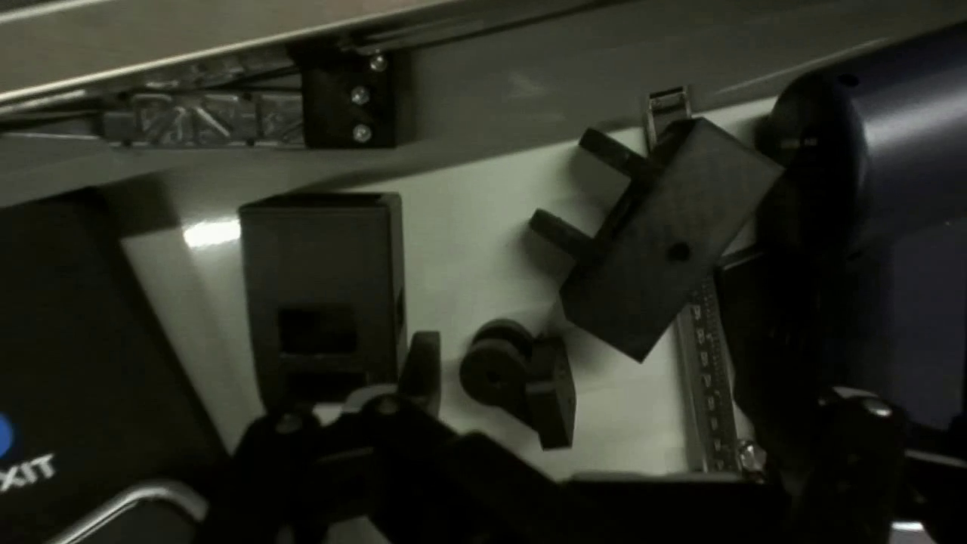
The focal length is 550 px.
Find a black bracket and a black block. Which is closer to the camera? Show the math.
Black bracket: pixel (515, 367), depth ~ 19.5 cm
Black block: pixel (703, 180), depth ~ 17.5 cm
Comparison: 17.5 < 19.5
Closer: black block
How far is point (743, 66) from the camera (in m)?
0.202
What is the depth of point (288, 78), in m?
0.189
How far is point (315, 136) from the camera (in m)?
0.188
